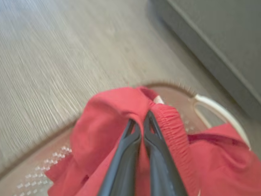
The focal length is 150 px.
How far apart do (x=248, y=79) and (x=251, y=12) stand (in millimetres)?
118

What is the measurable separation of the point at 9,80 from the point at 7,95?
0.110 ft

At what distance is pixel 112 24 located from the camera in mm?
422

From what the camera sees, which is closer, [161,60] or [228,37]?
[228,37]

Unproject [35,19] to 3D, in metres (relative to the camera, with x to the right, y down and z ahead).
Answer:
(-0.242, -0.200, 0.395)

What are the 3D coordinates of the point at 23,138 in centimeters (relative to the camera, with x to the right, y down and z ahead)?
(-20.3, 7.7, 30.1)

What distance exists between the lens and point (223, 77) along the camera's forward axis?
31.3 centimetres

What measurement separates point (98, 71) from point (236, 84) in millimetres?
311

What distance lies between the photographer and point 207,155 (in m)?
0.167

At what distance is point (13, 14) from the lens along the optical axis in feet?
1.287

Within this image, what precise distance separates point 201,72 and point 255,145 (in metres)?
0.242

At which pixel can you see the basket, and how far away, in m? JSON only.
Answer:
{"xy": [220, 112], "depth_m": 0.176}

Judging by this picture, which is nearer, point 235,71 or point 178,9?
point 235,71

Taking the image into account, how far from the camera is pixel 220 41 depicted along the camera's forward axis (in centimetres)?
26.2

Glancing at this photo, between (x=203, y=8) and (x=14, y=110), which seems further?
(x=14, y=110)

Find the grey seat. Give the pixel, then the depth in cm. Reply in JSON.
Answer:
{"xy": [257, 52], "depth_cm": 22.1}

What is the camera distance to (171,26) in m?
0.372

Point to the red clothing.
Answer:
(105, 119)

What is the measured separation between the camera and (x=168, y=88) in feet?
0.683

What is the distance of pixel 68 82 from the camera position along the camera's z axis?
1.149ft
